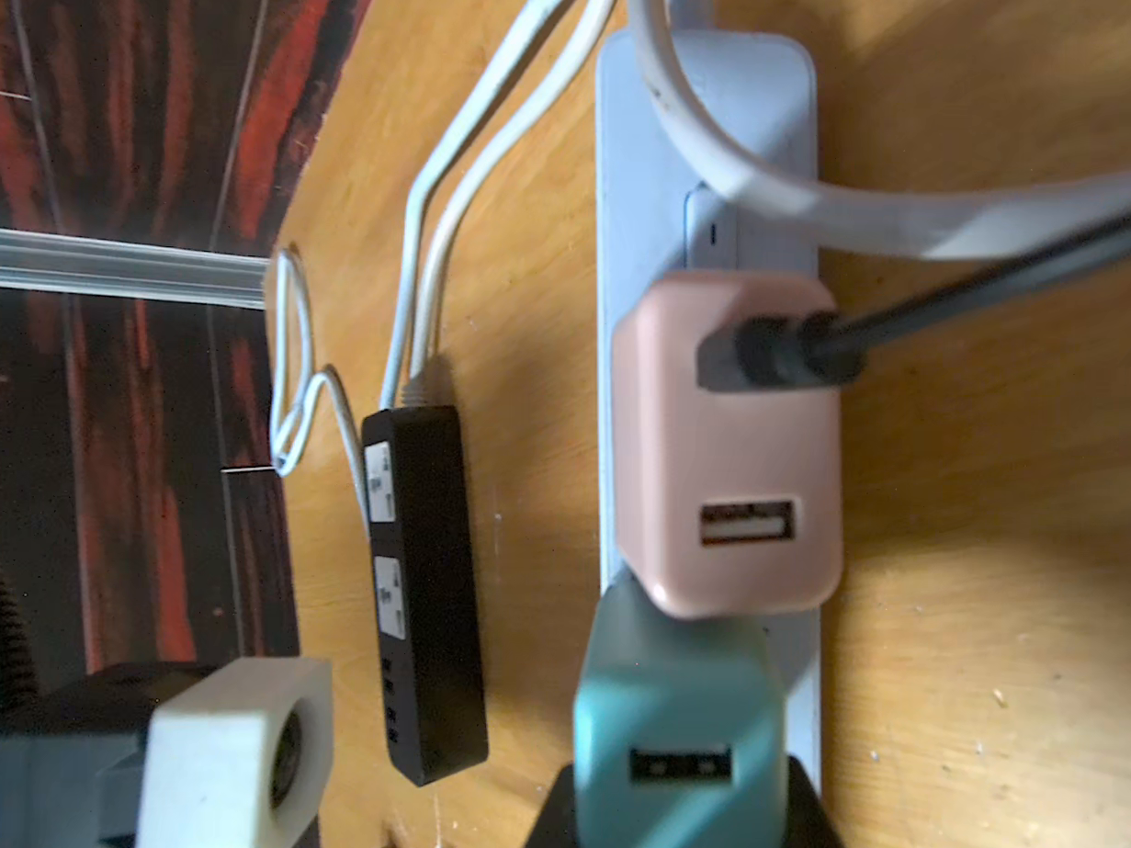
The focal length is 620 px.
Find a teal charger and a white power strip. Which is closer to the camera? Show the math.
Teal charger: pixel (682, 767), depth ≈ 7.4 cm
White power strip: pixel (670, 224), depth ≈ 11.6 cm
Depths: 7.4 < 11.6
Closer: teal charger
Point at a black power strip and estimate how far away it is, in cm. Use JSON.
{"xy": [419, 519], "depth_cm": 27.3}
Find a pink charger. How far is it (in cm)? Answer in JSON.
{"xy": [725, 465], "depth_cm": 7.6}
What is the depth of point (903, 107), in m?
0.122
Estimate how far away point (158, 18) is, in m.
0.381
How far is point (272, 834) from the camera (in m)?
0.117
